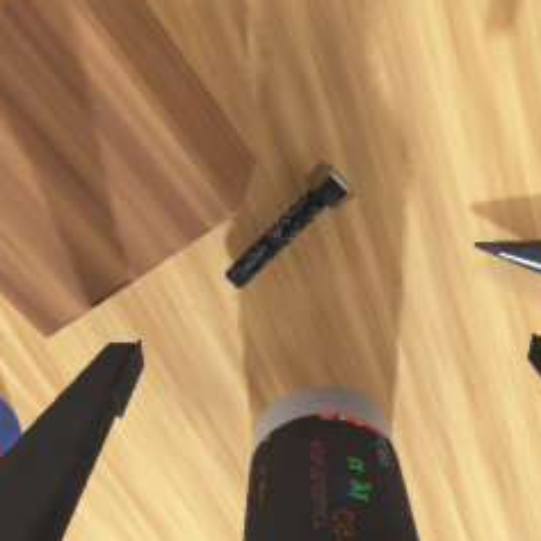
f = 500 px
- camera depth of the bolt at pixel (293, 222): 15 cm
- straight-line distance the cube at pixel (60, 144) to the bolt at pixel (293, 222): 7 cm
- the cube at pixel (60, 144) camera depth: 10 cm
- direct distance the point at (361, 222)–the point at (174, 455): 12 cm
